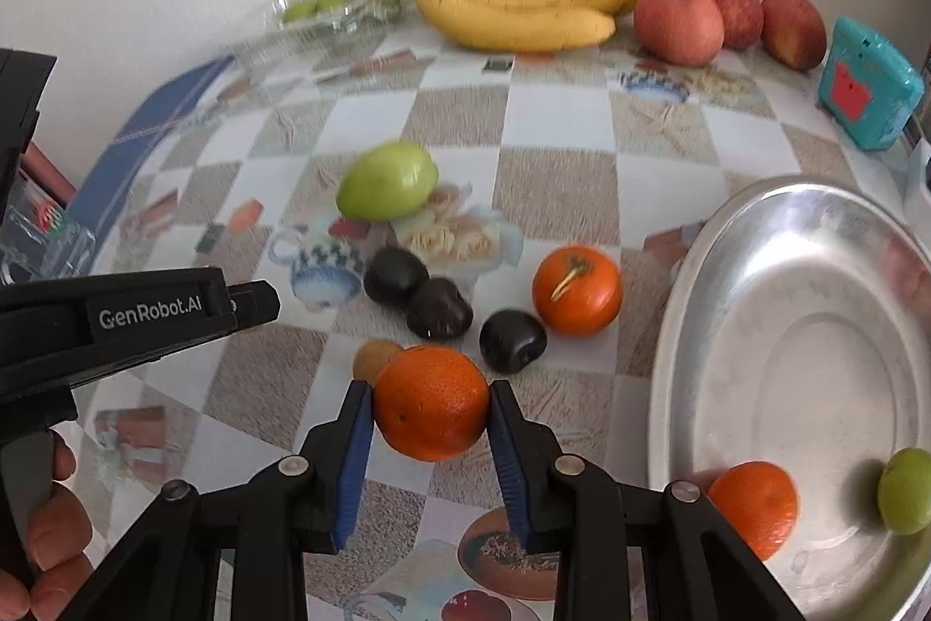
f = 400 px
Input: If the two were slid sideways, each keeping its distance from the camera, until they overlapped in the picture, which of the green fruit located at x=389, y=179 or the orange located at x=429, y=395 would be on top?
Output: The orange.
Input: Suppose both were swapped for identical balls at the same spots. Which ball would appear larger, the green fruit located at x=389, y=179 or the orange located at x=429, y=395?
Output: The orange.
